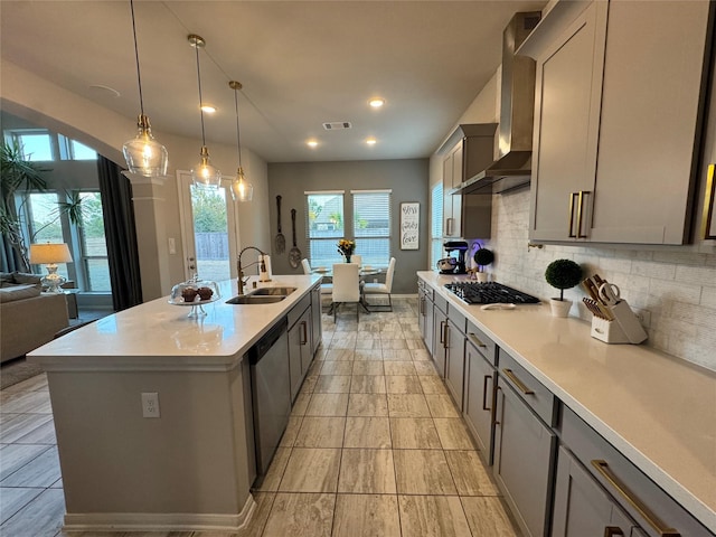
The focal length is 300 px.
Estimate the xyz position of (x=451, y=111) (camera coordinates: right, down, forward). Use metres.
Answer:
(1.15, -1.93, 3.65)

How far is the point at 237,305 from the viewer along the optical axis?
7.33ft

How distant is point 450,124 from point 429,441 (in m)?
3.87

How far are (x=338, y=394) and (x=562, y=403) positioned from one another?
2.00m

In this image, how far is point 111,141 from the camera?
3.54 m

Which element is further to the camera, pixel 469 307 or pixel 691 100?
pixel 469 307

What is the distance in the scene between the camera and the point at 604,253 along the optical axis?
161cm

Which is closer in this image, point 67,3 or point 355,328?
point 67,3

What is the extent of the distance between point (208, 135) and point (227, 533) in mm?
4795

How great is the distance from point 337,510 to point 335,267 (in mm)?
3339

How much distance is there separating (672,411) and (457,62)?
2.82 metres

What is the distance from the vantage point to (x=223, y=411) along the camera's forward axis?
1393mm

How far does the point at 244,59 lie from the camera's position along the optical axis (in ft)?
8.32

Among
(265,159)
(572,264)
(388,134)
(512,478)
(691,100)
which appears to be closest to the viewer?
(691,100)

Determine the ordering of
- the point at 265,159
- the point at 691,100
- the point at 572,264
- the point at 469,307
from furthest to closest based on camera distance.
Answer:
the point at 265,159, the point at 469,307, the point at 572,264, the point at 691,100

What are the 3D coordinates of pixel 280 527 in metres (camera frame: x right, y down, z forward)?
(-0.38, 1.28, 1.47)

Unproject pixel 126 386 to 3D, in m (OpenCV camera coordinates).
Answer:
(-1.08, 0.55, 1.39)

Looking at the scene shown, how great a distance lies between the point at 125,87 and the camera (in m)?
3.00

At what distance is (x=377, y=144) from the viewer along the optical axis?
5.05 m

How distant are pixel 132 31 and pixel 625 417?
3.49 metres

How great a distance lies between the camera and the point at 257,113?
369cm

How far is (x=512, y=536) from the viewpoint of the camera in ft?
4.63
